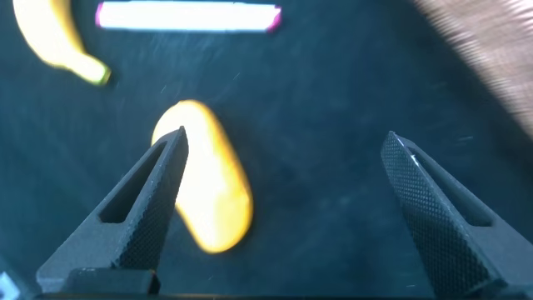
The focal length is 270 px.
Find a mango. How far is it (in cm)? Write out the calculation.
Pixel: (208, 183)
Edges: (171, 106), (236, 244)
Span in the image = sqrt((236 - 171)**2 + (244 - 106)**2) = 153 px
Real span ~ 11.8 cm
Distance from the camera = focal length * real span / span in the image = 270 * 11.8 / 153 = 20.8 cm
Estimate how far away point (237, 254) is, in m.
0.247
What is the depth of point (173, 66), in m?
0.233
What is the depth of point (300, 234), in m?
0.236
